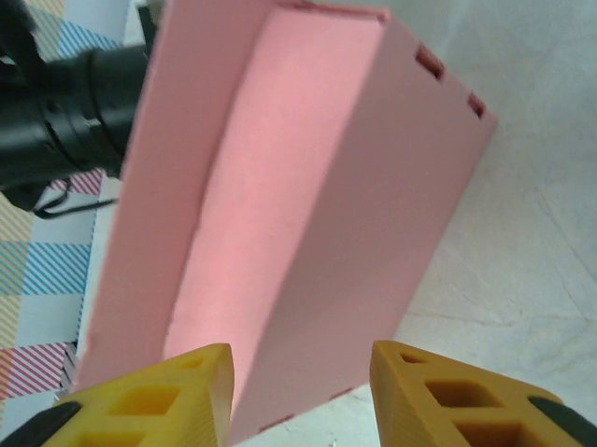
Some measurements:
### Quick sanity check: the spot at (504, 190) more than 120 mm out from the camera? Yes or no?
Yes

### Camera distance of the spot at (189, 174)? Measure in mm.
120

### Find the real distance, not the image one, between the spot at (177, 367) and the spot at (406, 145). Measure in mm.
97

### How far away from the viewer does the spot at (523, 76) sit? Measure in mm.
162

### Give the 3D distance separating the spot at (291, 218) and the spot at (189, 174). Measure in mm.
38

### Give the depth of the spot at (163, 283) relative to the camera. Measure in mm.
129

